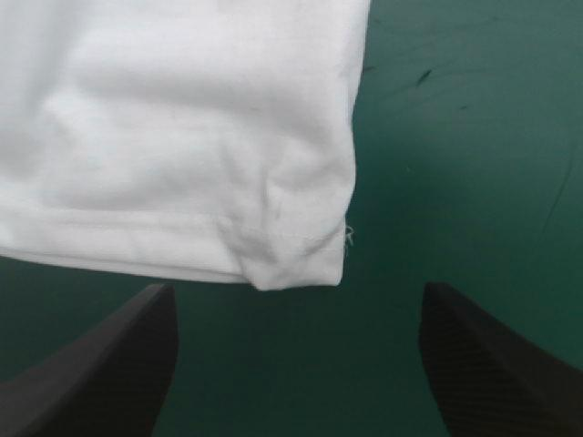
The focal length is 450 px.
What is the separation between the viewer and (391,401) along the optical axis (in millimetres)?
189

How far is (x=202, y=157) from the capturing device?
161mm

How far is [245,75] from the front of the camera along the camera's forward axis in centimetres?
15.2

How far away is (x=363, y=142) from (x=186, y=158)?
2.50 inches

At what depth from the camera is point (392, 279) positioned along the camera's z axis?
0.567 feet

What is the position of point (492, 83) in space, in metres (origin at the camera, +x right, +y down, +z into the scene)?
(0.067, -0.038, 0.151)

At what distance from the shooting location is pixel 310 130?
155 millimetres

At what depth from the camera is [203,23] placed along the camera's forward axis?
0.148 meters

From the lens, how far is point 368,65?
152mm

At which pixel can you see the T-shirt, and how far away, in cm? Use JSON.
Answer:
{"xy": [183, 137], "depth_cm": 15.9}

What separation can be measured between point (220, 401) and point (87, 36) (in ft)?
0.502

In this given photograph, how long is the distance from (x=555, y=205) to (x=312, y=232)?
0.282 ft

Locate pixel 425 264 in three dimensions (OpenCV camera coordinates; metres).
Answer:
(0.051, 0.025, 0.170)

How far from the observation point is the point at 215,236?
17.0cm
